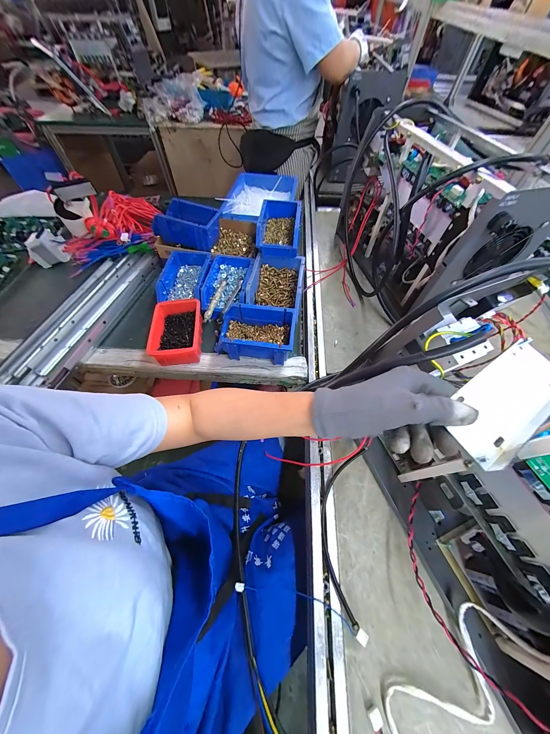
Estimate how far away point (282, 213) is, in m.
0.586
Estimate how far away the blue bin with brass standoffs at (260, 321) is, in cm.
51.4
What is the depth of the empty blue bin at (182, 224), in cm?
65.4
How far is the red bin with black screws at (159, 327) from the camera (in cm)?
52.3
